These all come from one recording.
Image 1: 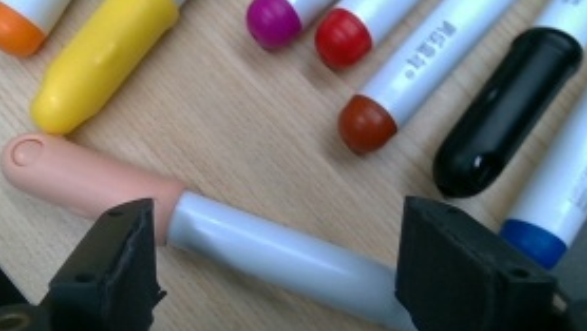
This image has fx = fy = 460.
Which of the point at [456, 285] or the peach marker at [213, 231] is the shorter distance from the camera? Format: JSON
{"estimate": "point at [456, 285]"}
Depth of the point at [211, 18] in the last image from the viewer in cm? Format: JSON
{"estimate_cm": 13.5}
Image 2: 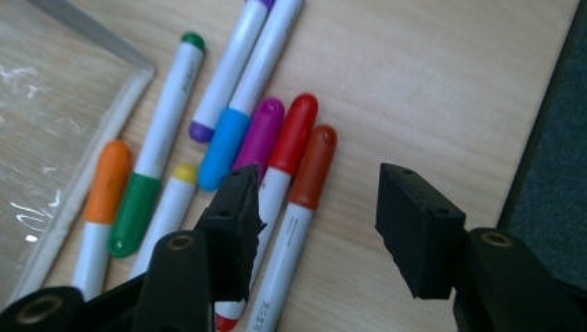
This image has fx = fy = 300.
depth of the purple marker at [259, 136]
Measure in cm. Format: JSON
{"estimate_cm": 16.6}
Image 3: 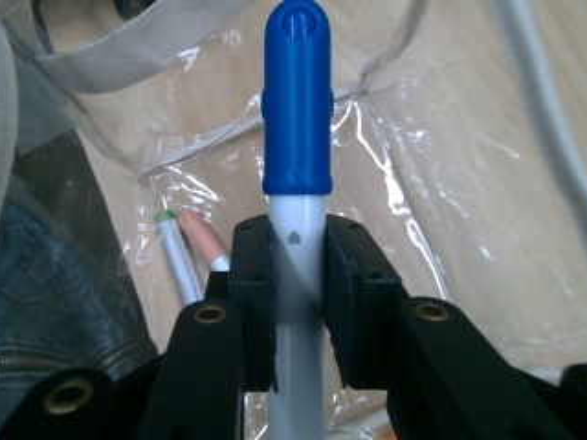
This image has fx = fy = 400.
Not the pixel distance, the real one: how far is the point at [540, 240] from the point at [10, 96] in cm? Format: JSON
{"estimate_cm": 35.1}
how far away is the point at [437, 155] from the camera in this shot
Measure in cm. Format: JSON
{"estimate_cm": 33.2}
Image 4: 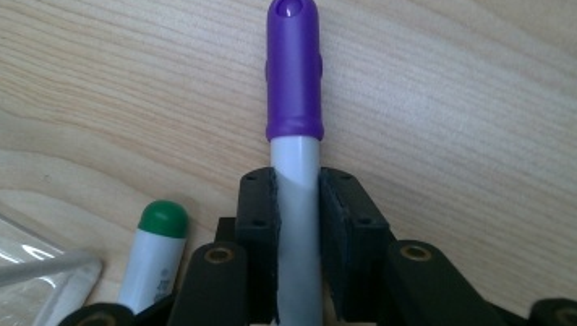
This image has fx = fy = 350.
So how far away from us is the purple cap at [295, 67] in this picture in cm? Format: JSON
{"estimate_cm": 8.7}
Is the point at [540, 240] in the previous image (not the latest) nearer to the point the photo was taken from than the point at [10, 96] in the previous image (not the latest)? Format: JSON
{"estimate": false}
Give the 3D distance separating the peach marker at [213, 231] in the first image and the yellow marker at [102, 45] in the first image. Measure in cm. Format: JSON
{"estimate_cm": 5.6}
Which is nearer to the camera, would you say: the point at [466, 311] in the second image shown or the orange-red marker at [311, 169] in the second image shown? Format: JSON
{"estimate": "point at [466, 311] in the second image shown"}
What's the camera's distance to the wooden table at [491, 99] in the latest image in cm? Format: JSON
{"estimate_cm": 11.6}
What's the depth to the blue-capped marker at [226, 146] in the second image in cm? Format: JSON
{"estimate_cm": 16.6}
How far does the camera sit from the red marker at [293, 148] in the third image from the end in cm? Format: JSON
{"estimate_cm": 16.5}
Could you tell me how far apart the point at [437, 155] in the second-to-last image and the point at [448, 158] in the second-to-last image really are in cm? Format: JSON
{"estimate_cm": 0.9}
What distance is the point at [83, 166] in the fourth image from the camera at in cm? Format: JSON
{"estimate_cm": 11.9}
